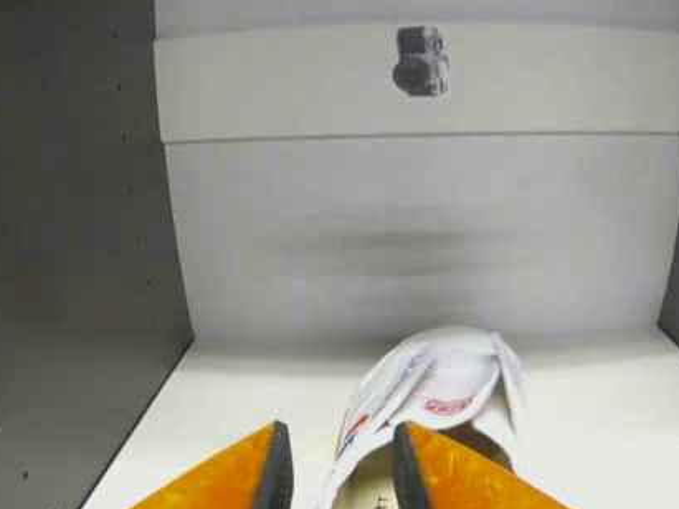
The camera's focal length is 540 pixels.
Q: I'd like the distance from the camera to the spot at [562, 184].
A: The depth is 309 mm.
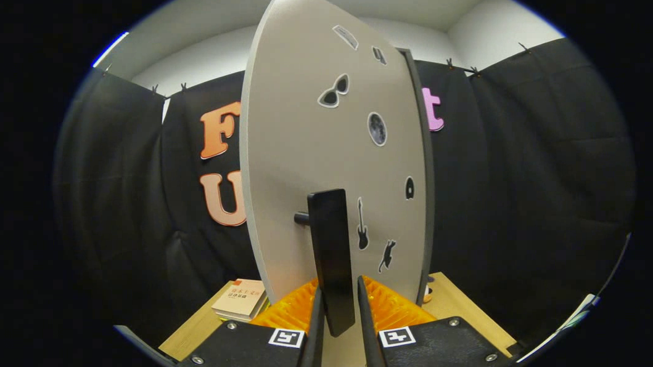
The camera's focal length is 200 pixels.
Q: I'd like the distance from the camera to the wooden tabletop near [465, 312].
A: The depth is 445 mm.
